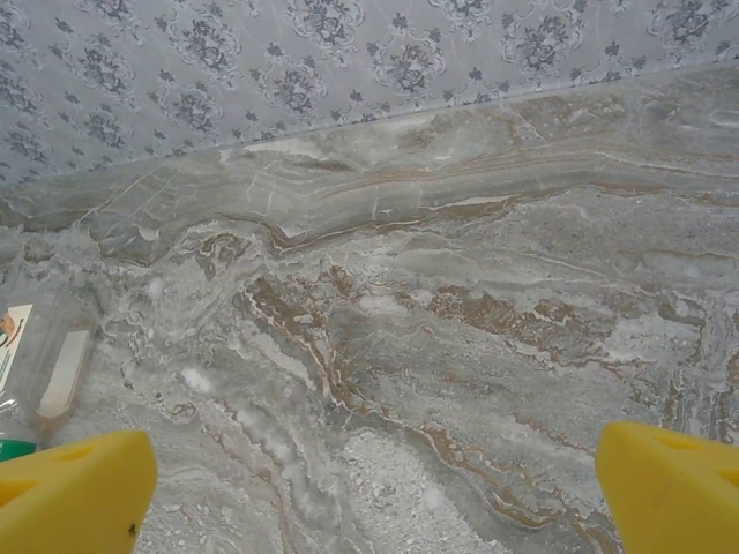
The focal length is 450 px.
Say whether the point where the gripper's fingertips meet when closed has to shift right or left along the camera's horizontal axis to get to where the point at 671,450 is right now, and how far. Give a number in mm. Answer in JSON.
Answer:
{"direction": "right", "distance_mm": 50}

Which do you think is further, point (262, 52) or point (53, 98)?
point (53, 98)

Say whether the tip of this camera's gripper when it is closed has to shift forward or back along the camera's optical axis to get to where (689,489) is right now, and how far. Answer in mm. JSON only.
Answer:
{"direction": "back", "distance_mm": 25}

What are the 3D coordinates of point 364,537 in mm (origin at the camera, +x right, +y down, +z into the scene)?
(-4, 155, 267)

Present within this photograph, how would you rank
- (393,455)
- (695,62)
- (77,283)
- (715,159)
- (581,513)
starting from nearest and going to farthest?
(581,513) < (393,455) < (715,159) < (695,62) < (77,283)

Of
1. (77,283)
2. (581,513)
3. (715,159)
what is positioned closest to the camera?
(581,513)

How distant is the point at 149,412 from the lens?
13.71 inches

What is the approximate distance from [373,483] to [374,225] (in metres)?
0.198

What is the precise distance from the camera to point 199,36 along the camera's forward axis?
0.396 meters

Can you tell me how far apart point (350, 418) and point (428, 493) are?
0.069 meters

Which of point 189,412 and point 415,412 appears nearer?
point 415,412

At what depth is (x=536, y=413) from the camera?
0.901 ft

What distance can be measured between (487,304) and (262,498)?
20.0cm

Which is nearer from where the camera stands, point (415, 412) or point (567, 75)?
point (415, 412)

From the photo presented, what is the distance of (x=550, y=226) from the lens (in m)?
0.335

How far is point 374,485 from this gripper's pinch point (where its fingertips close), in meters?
0.209

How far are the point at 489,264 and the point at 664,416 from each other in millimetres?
143

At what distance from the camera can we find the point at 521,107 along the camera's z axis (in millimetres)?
399

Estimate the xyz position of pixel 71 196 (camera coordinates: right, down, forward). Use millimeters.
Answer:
(-348, -94, 518)

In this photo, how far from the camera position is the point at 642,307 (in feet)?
0.947

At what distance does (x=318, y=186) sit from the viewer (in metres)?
0.419

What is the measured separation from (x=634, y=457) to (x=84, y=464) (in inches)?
3.79

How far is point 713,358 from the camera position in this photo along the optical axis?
0.263 m

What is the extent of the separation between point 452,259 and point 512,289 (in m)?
0.051

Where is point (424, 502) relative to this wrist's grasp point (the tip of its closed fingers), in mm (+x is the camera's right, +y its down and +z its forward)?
(31, 99, 174)

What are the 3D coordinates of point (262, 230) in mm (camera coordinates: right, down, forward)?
(-99, -43, 410)

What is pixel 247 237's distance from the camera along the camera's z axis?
1.350 feet
